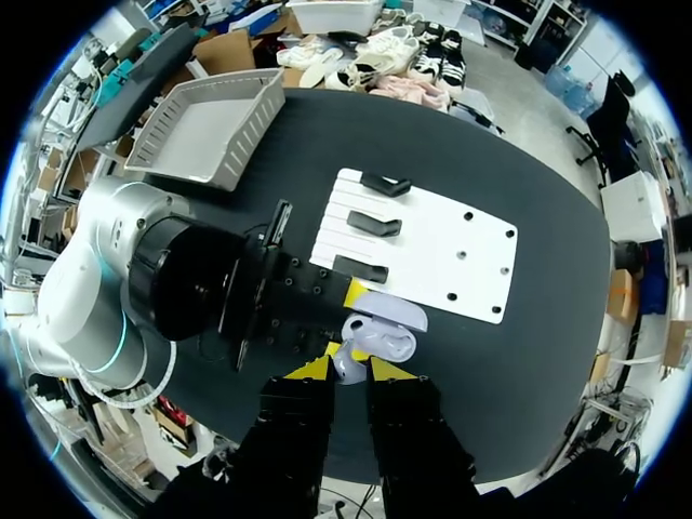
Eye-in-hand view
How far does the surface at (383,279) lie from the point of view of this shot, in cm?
about 26.6 centimeters
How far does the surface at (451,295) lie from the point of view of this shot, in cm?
about 29.3 centimeters
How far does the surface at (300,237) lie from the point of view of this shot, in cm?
about 32.0 centimeters
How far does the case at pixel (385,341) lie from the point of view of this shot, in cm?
about 14.0 centimeters
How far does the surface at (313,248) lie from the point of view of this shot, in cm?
about 31.7 centimeters
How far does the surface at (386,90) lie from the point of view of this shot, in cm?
about 50.8 centimeters
